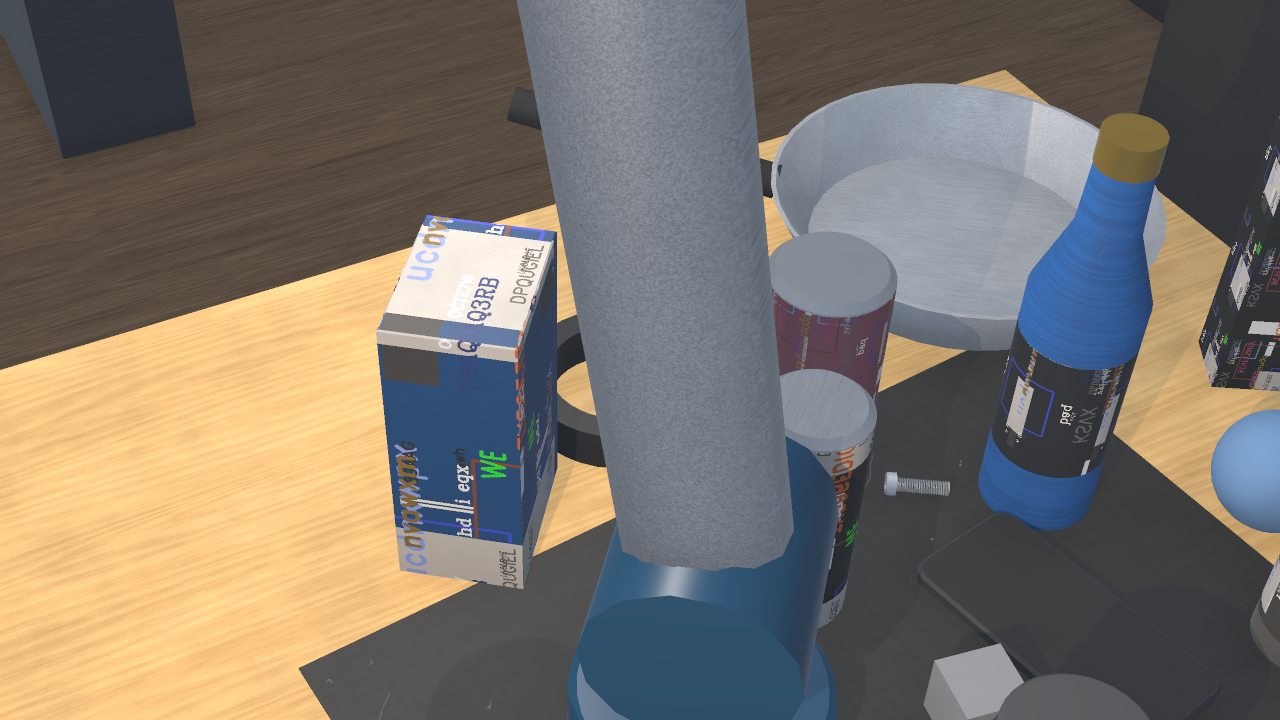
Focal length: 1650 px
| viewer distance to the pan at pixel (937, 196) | 1.07 meters |
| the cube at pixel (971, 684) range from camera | 0.75 meters |
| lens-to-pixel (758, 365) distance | 0.59 meters |
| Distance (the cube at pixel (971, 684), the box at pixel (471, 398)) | 0.26 meters |
